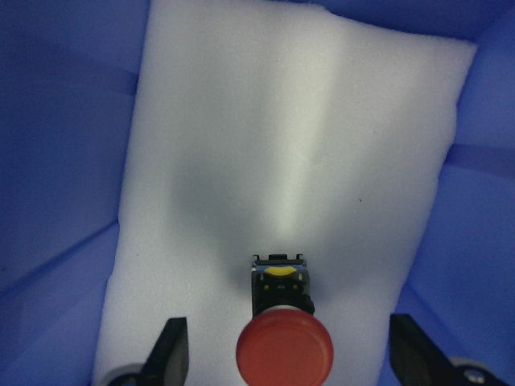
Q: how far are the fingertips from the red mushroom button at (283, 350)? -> 1.5 centimetres
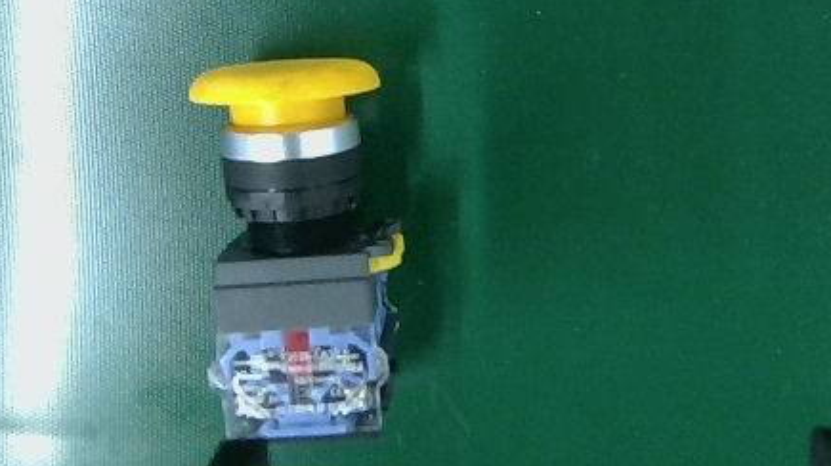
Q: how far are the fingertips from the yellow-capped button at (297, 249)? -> 6.0 centimetres
